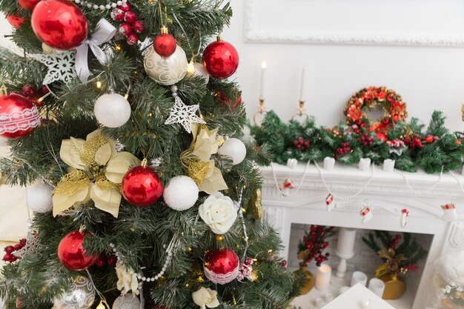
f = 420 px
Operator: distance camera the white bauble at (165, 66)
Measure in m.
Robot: Estimated at 0.772 metres.
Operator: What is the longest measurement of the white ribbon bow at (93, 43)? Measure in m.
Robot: It's about 0.115 metres long.
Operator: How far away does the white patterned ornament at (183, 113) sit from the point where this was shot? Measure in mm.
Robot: Roughly 809 millimetres.
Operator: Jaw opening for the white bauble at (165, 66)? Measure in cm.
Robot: About 8.1 centimetres across.
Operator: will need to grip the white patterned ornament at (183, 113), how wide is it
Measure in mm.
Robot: Approximately 75 millimetres.
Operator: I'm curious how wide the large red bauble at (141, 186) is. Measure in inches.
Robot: Looks like 3.1 inches.
